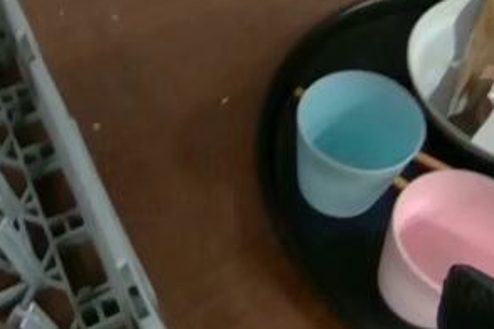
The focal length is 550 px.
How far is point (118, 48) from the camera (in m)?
0.515
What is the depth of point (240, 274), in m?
0.377
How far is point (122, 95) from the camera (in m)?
0.480
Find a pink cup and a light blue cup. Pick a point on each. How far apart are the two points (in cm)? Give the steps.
Pink cup: pixel (464, 221), depth ≈ 32.4 cm
Light blue cup: pixel (363, 129), depth ≈ 38.0 cm
Offset across the image ≈ 6.8 cm
Depth offset = 38.0 - 32.4 = 5.6 cm
Distance = √(offset across the image² + depth offset²) = √(6.8² + 5.6²) = 8.8 cm
